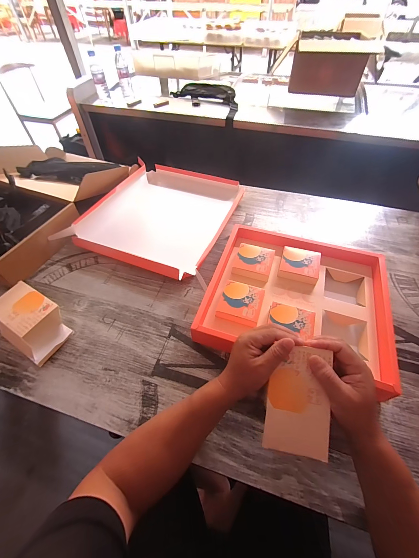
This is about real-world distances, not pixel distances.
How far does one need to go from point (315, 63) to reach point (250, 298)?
1.20 m

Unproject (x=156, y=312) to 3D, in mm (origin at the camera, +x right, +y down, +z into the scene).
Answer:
(-119, 76, 550)

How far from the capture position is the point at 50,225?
0.64 metres

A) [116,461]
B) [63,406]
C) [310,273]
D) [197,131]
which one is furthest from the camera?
[197,131]

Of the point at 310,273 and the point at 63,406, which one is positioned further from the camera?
the point at 310,273

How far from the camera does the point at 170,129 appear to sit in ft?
6.06

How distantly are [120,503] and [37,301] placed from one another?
401 millimetres

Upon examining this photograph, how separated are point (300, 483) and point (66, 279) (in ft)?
2.08

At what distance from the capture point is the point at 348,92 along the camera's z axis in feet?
3.60

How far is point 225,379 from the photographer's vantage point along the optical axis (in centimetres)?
35.9

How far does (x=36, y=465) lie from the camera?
0.96 metres

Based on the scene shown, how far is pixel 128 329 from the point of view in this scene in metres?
0.53

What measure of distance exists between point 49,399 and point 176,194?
27.62 inches

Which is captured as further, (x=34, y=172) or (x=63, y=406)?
(x=34, y=172)

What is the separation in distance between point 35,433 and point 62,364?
85.5 centimetres

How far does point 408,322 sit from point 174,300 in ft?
1.71

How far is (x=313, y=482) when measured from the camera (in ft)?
1.21

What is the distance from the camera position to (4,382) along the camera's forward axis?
460 millimetres

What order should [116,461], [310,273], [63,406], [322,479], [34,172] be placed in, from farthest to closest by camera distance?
[34,172]
[310,273]
[63,406]
[322,479]
[116,461]

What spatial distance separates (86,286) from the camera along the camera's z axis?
0.60 meters

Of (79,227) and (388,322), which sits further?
(79,227)

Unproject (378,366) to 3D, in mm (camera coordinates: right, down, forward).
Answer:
(304, 158, 439)

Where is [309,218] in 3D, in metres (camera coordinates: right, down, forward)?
(0.310, -0.188, 0.750)
